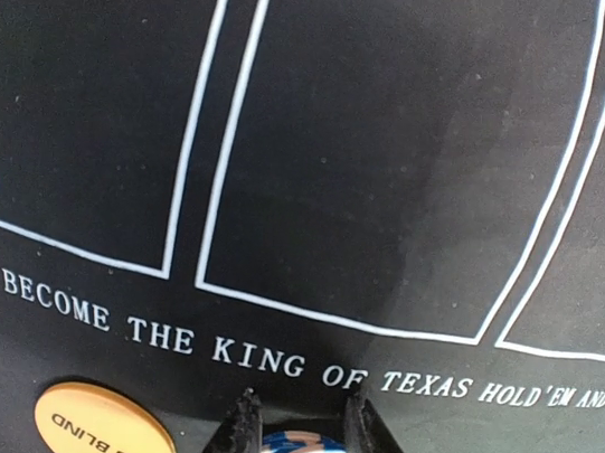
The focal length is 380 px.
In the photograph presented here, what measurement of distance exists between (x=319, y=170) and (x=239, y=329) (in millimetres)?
40

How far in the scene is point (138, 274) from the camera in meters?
0.08

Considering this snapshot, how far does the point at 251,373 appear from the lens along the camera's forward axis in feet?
0.29

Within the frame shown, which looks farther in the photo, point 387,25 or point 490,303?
point 490,303

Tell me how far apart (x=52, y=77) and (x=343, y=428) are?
0.11m

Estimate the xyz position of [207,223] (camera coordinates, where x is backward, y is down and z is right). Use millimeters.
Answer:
(-74, -1, -19)

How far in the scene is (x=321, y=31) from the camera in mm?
62

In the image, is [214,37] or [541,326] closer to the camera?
[214,37]

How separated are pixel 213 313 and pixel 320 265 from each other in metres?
0.03

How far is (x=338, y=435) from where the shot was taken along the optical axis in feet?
0.31

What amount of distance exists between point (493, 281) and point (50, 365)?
0.396ft

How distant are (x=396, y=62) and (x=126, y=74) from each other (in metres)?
0.05

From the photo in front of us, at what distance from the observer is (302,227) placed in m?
0.07

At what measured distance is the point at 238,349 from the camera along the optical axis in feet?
0.28

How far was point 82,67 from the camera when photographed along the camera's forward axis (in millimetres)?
62

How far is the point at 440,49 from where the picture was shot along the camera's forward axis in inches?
2.46

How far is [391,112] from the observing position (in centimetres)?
6.7

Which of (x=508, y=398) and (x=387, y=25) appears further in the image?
(x=508, y=398)

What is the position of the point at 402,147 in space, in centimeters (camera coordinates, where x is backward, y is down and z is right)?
(-6.9, -1.5, 1.9)

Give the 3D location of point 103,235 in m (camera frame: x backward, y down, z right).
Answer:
(-0.074, 0.002, -0.043)

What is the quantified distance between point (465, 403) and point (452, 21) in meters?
0.10
